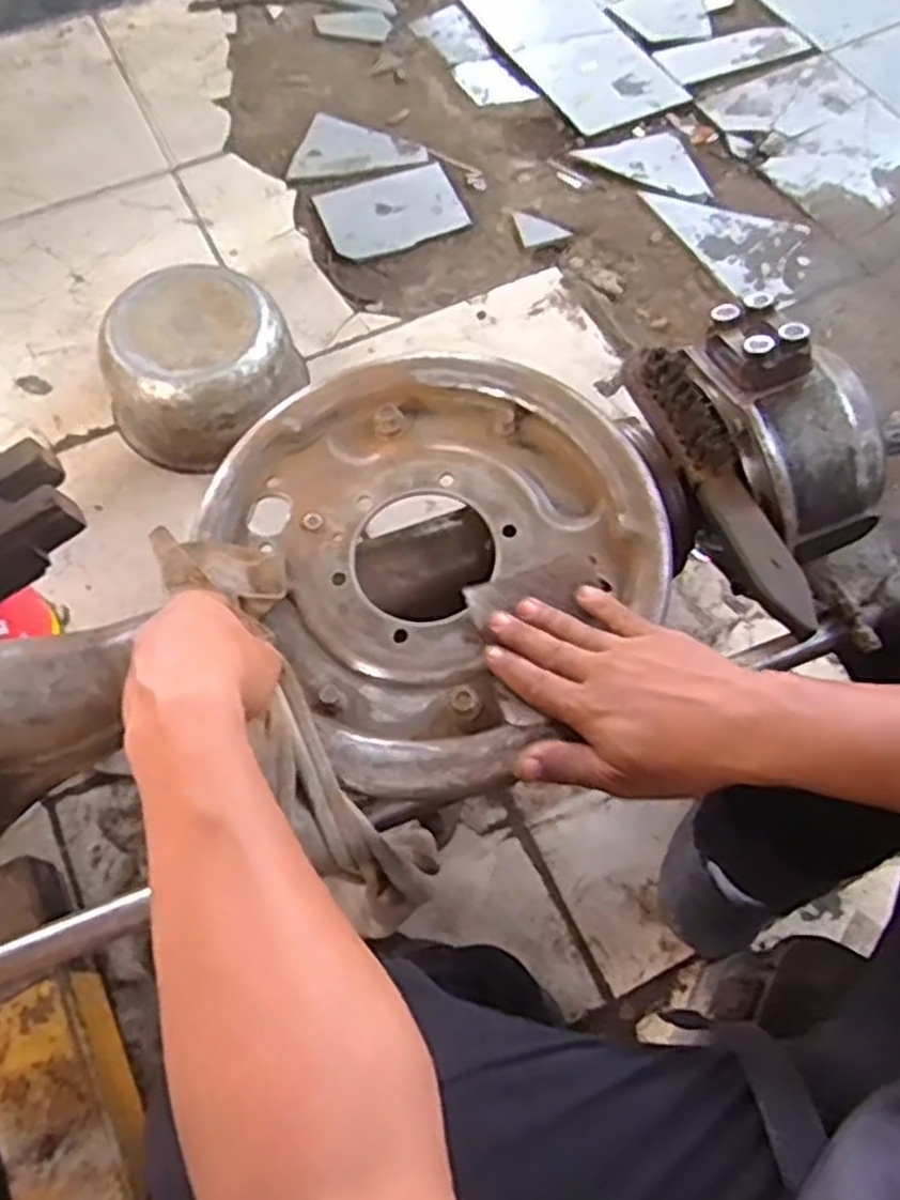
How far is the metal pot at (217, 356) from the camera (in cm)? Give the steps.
Edges: (119, 433), (269, 294)
Actual size parallel to the image plane: about 23.6 cm
Size in pixels = sqrt((269 - 119)^2 + (433 - 294)^2) = 205 px
Focal length: about 850 px
Depth = focal length * actual size / size in pixels = 850 * 23.6 / 205 = 97.9 cm
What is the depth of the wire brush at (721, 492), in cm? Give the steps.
Edges: (643, 350), (815, 631)
Actual size parallel to the image plane: about 21.8 cm
Size in pixels = sqrt((815 - 643)^2 + (631 - 350)^2) = 329 px
Depth = focal length * actual size / size in pixels = 850 * 21.8 / 329 = 56.3 cm
